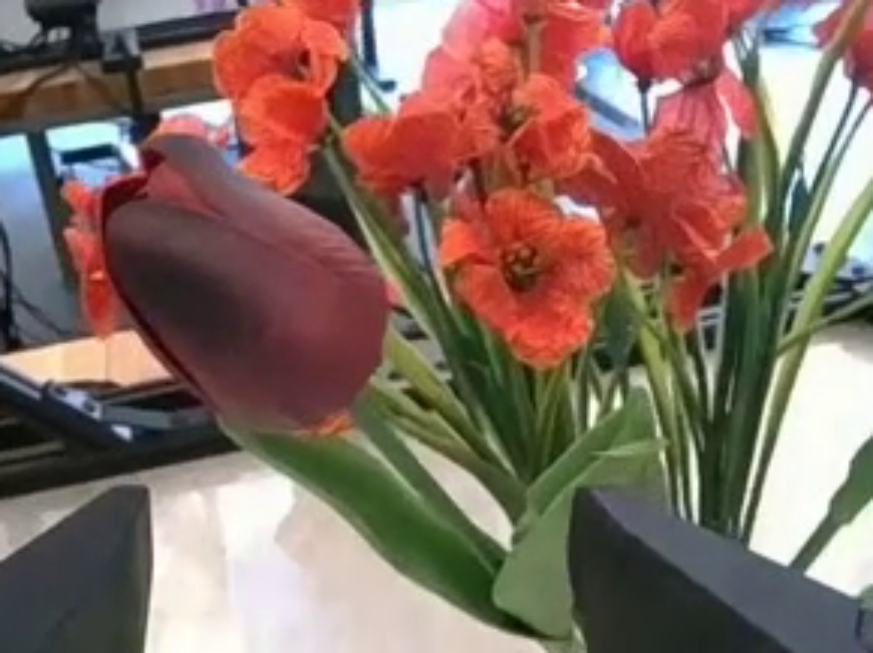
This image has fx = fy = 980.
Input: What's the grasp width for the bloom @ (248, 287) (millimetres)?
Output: approximately 30mm
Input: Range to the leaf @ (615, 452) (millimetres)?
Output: approximately 179mm
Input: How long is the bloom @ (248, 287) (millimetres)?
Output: approximately 44mm
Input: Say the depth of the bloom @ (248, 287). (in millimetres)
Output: approximately 129mm
